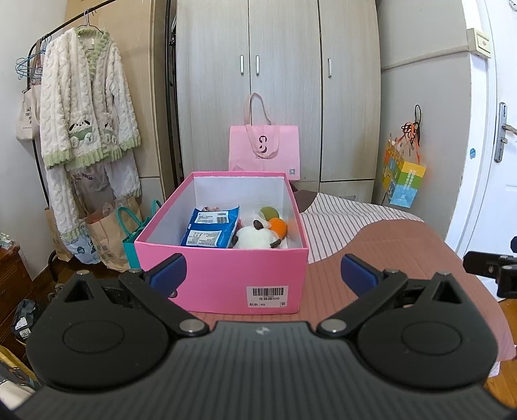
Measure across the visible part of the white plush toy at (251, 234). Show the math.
Real span ≈ 6.0 cm
Opposite edges: (235, 234), (277, 234)
Span in the image = 277 - 235 = 42 px
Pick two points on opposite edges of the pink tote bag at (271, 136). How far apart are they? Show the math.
Real span ≈ 27.3 cm
Opposite edges: (229, 135), (298, 137)
Span in the image = √((298 - 229)² + (137 - 135)²) = 69 px
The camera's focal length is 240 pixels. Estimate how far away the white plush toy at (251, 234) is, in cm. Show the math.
Distance = focal length · real span / span in the image = 240 · 6.0 / 42 = 34.3 cm
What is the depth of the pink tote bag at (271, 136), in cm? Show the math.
Distance = focal length · real span / span in the image = 240 · 27.3 / 69 = 95.0 cm
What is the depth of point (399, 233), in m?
0.420
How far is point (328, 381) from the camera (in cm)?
3.9
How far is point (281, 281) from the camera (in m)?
0.235
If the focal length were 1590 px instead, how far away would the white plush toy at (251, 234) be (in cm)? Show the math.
Distance = focal length · real span / span in the image = 1590 · 6.0 / 42 = 227.1 cm
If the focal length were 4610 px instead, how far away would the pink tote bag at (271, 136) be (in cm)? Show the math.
Distance = focal length · real span / span in the image = 4610 · 27.3 / 69 = 1824.0 cm
